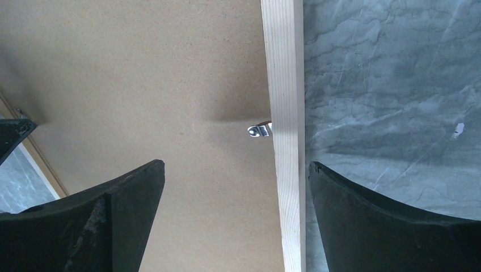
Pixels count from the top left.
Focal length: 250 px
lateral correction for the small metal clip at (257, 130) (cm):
right 1.4
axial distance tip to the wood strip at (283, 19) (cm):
3.9
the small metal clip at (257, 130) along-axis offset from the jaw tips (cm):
2.7
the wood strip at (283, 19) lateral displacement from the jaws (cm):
right 2.4
